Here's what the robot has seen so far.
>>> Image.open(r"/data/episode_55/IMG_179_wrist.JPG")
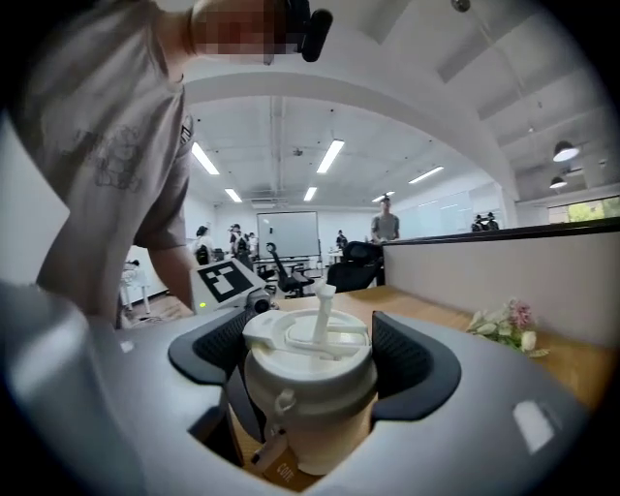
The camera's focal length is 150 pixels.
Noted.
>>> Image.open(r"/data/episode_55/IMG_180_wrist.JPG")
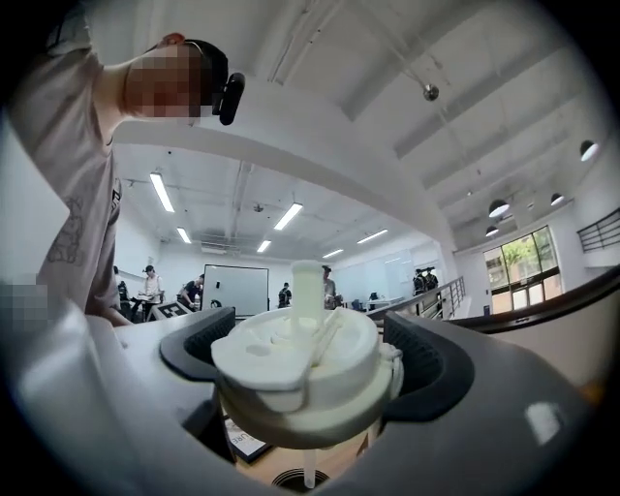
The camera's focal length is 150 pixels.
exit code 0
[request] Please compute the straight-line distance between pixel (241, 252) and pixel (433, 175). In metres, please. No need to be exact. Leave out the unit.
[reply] 6.9
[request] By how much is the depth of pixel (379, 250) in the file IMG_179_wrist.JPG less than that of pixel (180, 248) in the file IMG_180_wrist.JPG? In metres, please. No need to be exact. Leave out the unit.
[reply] 3.6
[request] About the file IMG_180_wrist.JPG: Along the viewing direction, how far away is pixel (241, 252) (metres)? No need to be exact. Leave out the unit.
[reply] 5.6
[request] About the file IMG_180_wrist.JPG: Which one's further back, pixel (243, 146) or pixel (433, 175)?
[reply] pixel (433, 175)
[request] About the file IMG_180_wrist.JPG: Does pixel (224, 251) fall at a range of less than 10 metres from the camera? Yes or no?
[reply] yes
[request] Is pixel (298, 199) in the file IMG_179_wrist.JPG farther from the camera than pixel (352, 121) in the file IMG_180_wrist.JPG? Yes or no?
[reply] yes
